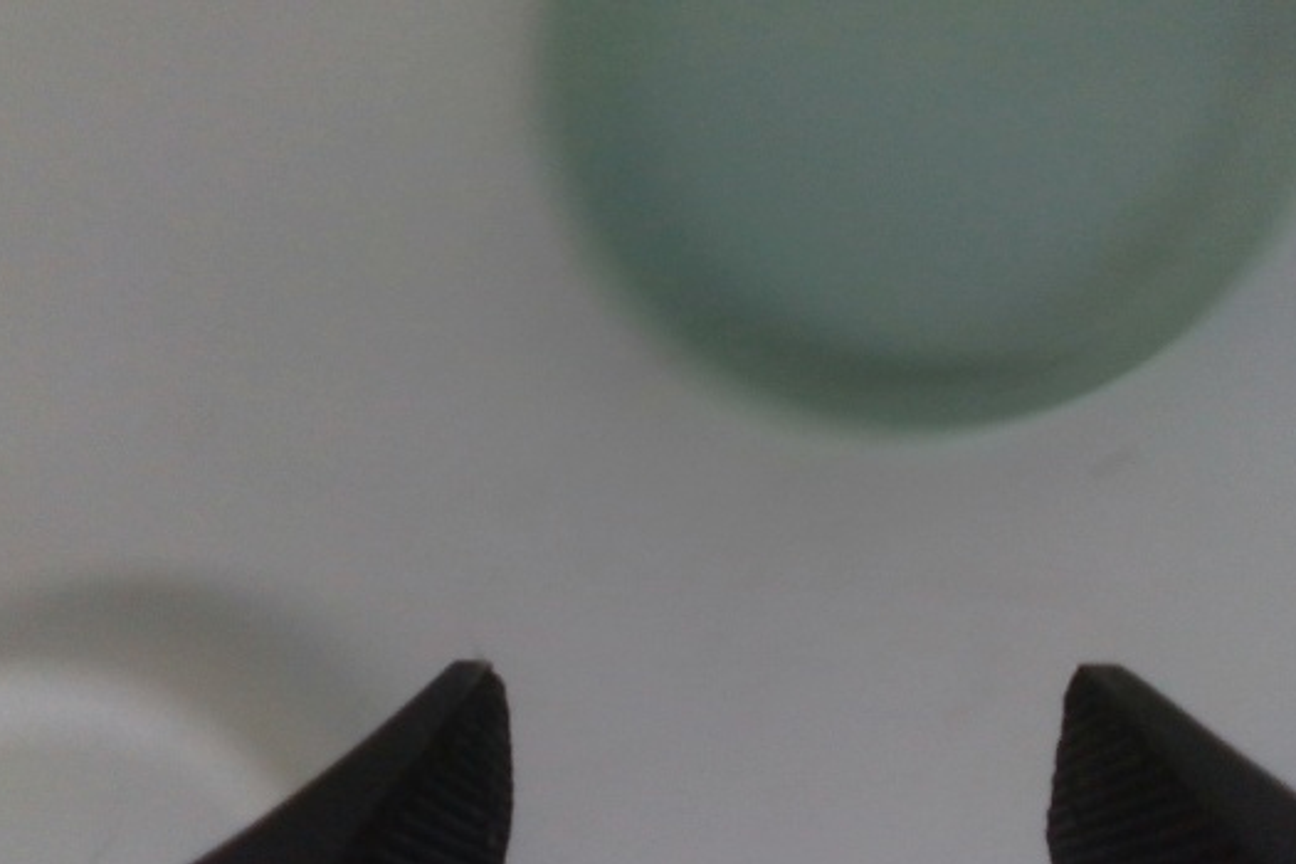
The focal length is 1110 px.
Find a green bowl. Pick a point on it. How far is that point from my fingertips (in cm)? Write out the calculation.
Where the fingertips would meet: at (783, 739), depth ≈ 11.9 cm
Green bowl: at (944, 201), depth ≈ 28.5 cm
Ahead = object depth - fingertip depth = 28.5 - 11.9 = 16.6 cm
Right of the fingertips ≈ 5.0 cm
Down from the fingertips ≈ -9.3 cm
Distance = √(ahead² + right² + down²) = √(16.6² + 5.0² + (-9.3)²) = 19.7 cm
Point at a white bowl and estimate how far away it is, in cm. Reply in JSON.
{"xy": [33, 766], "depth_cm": 28.4}
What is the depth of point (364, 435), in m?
0.29
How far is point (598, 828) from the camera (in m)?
0.28
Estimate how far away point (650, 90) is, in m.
0.29
